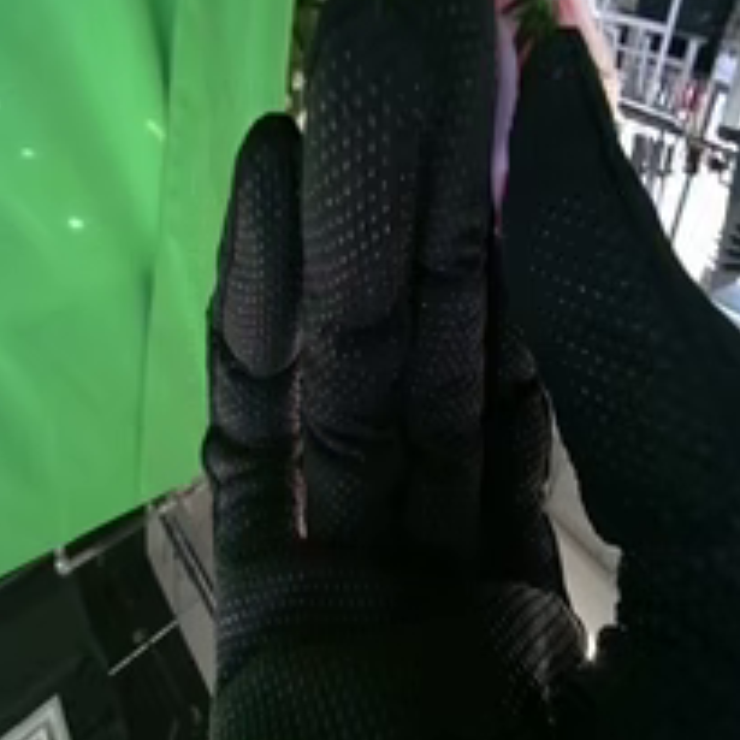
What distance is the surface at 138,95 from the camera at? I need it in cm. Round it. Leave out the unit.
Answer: 99
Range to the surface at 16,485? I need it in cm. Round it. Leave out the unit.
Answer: 99
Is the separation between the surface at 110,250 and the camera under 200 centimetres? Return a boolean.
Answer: true
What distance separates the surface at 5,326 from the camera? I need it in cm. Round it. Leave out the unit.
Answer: 90
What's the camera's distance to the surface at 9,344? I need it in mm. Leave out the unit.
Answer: 915
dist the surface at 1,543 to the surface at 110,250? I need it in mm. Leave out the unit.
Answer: 475
